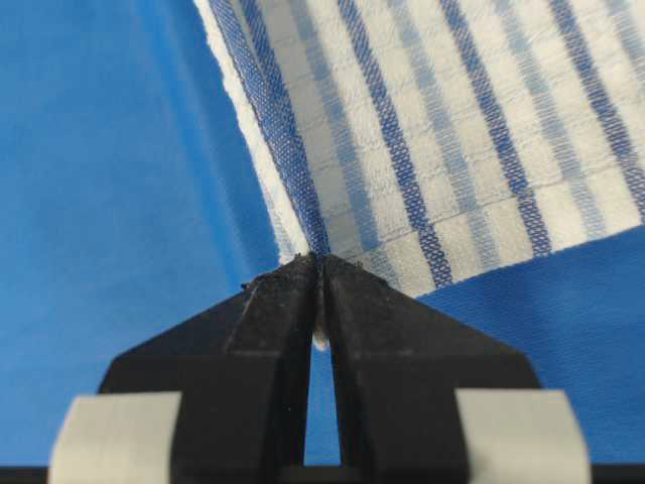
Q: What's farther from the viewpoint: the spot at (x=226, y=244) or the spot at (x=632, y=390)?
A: The spot at (x=226, y=244)
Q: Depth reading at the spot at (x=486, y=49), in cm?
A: 19.3 cm
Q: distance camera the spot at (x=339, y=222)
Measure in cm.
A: 19.4 cm
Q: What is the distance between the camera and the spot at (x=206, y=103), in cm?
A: 21.7 cm
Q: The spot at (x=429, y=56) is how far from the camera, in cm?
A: 19.4 cm
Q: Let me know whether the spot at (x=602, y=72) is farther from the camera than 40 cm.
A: No
